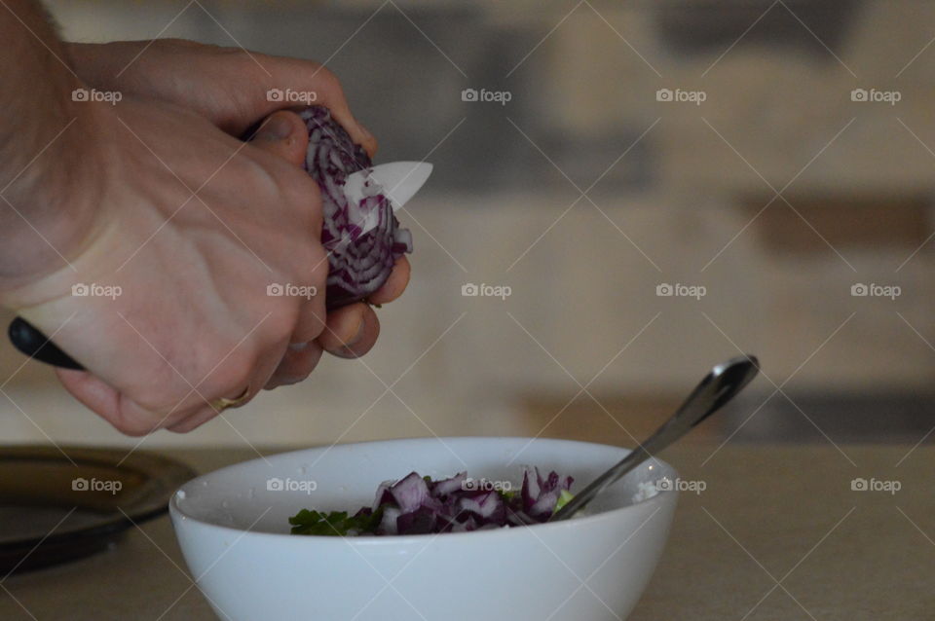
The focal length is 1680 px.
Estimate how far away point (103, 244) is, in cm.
57.6
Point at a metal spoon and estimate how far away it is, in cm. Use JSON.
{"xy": [674, 425], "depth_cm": 60.0}
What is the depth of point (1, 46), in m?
0.52
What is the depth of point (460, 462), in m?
0.67
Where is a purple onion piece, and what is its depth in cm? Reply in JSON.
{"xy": [347, 217], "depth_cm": 71.3}
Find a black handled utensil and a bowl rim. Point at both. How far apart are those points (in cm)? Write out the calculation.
Black handled utensil: at (39, 346), depth ≈ 59.8 cm
Bowl rim: at (426, 537), depth ≈ 53.2 cm
Gap across the image ≈ 15.1 cm
Depth gap = 59.8 - 53.2 = 6.6 cm
Straight-line distance = sqrt(gap across the image^2 + depth gap^2) = sqrt(15.1^2 + 6.6^2) = 16.5 cm
